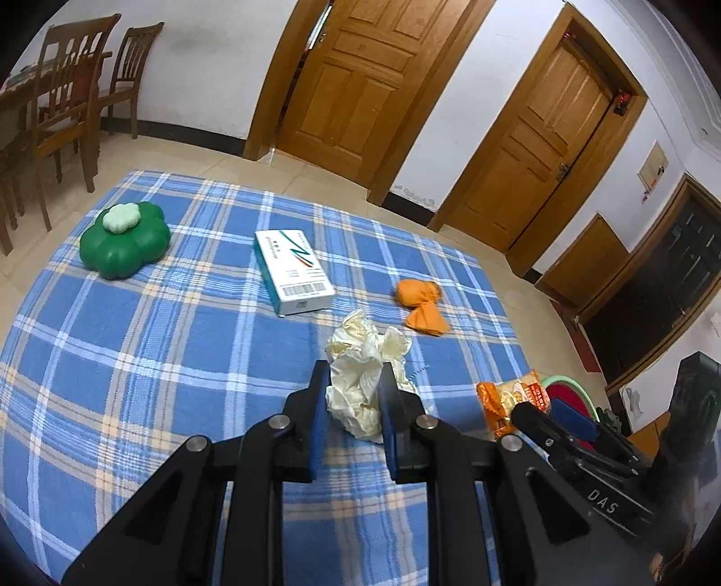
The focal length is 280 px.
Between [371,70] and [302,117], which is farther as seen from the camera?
[302,117]

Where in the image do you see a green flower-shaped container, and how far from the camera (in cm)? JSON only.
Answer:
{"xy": [124, 243], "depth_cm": 16.5}

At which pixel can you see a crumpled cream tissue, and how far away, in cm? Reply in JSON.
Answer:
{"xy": [361, 359], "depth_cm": 10.9}

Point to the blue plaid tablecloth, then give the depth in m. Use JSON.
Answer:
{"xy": [157, 359], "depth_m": 0.150}

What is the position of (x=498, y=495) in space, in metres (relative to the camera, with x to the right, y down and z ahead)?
(0.038, 0.053, 0.053)

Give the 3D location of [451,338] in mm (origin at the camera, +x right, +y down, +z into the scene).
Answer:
(100, 43, 282)

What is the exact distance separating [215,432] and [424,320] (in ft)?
0.684

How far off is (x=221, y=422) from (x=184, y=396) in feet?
0.097

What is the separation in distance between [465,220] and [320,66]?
1.577 meters

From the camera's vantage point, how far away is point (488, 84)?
3.587 ft

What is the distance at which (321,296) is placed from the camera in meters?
0.224

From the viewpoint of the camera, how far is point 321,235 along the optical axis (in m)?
0.315

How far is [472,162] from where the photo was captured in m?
1.474

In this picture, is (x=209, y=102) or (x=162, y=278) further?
(x=209, y=102)

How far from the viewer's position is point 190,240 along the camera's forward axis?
0.756ft

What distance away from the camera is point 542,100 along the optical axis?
122.5 cm

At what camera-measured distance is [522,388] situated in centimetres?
17.8

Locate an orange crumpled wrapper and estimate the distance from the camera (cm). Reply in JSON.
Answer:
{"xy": [422, 304], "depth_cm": 27.6}

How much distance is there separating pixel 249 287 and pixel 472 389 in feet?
0.748

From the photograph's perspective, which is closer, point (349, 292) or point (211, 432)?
point (211, 432)

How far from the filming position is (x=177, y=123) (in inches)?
52.45
